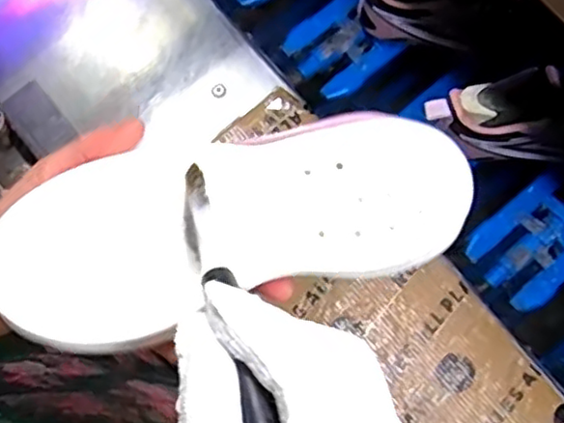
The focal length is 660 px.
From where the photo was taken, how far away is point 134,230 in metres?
0.307

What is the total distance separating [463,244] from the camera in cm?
64.9

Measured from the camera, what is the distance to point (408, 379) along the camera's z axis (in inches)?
23.58

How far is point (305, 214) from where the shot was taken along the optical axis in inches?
12.65

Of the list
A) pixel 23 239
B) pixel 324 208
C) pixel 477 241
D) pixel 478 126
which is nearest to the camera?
pixel 23 239

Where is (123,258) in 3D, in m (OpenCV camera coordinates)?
(-0.073, 0.022, 0.303)

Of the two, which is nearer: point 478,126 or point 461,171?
point 461,171

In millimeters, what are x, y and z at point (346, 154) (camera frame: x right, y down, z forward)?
(32, -29, 331)

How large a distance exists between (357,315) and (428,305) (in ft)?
0.211

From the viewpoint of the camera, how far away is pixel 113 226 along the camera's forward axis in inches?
12.02

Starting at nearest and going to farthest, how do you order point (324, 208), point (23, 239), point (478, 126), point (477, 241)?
1. point (23, 239)
2. point (324, 208)
3. point (478, 126)
4. point (477, 241)

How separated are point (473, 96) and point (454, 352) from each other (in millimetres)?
227

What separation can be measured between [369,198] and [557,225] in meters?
0.386

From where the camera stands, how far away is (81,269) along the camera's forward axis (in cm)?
29.5

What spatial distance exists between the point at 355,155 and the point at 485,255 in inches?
14.31

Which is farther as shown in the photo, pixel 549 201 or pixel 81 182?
pixel 549 201

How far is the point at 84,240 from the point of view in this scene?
0.983ft

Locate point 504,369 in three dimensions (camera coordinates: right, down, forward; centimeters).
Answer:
(19.6, 13.9, 59.7)

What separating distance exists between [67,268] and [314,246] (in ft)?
0.376

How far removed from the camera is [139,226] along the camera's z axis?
30.8 centimetres

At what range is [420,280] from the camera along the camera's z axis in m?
0.612

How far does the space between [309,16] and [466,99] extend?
19.8 cm

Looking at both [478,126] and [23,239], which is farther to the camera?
[478,126]
